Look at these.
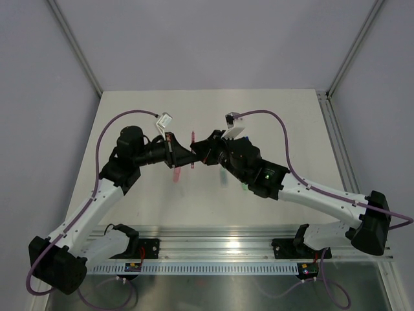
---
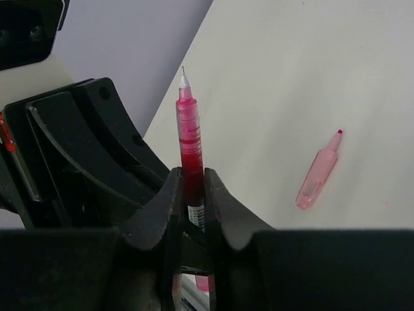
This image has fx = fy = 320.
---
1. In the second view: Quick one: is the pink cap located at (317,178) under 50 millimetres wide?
Yes.
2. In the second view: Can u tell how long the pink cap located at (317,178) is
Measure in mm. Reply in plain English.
The estimated length of the pink cap located at (317,178) is 118 millimetres.
